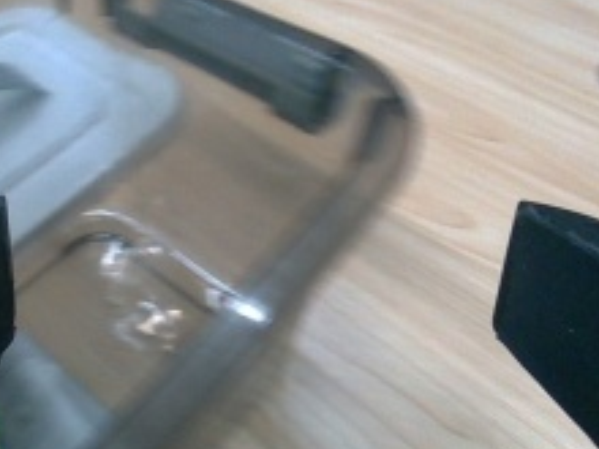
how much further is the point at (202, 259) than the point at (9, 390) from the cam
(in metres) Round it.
The point at (202, 259) is farther by 0.05 m.
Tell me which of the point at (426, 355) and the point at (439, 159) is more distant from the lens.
Probably the point at (439, 159).
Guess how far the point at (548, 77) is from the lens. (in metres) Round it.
0.38 m or so.
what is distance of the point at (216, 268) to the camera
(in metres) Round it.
Around 0.27 m.
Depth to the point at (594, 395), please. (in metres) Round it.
I'd say 0.08 m.
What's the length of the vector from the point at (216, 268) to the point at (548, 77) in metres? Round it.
Somewhere around 0.24 m.
